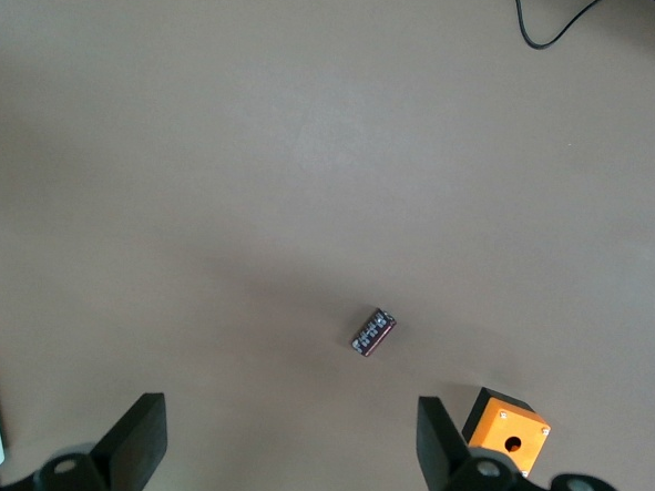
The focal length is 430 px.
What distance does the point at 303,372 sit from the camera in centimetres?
59.8

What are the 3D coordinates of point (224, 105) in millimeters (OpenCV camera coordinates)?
(-134, -181, 556)

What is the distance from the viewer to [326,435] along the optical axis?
60.8 centimetres

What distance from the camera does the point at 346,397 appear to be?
60.1 centimetres

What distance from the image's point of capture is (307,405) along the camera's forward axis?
0.60m

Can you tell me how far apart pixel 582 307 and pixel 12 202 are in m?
0.79

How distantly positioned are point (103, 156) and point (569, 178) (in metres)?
0.62

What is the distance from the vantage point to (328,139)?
56.1cm

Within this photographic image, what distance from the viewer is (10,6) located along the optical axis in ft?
1.78

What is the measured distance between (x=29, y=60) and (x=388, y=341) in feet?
1.97

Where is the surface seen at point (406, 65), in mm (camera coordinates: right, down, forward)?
(101, -230, 550)

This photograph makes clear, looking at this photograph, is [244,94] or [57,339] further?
[57,339]

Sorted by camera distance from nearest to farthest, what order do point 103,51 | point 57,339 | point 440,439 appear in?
point 440,439 < point 103,51 < point 57,339

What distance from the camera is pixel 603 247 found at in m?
0.58

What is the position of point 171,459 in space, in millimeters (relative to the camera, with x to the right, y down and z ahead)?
(-227, 311, 613)

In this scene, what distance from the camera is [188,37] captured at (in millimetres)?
547

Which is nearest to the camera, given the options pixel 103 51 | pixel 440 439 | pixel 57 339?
pixel 440 439

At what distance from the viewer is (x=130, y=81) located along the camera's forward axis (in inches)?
21.77

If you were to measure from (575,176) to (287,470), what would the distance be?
0.57 m

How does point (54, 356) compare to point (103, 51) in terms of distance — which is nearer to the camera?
point (103, 51)

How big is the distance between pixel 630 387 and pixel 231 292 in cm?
57.5

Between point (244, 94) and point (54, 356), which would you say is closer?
point (244, 94)

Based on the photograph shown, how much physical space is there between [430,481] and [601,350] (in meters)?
0.58
